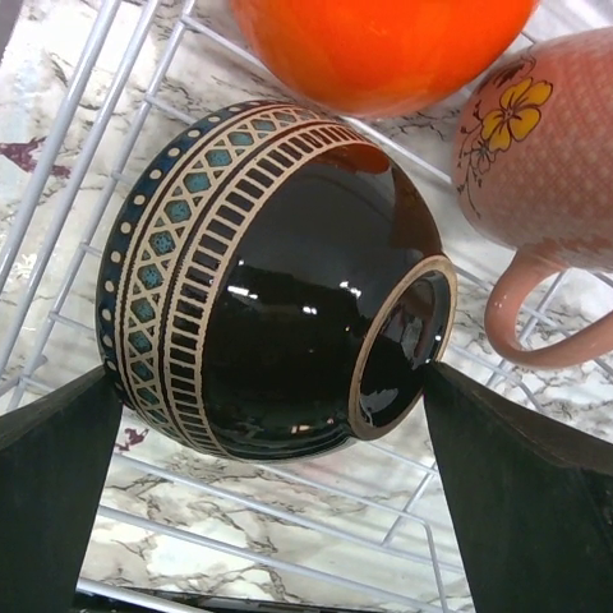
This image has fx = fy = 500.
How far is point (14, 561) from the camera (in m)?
0.091
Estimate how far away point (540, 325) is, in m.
0.264
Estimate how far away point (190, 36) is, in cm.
19.4
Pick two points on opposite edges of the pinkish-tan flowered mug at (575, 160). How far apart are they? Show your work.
Real span ≈ 10.1 cm
Edge pixels: (575, 35), (575, 364)
Span in the image = 364 - 35 = 329 px
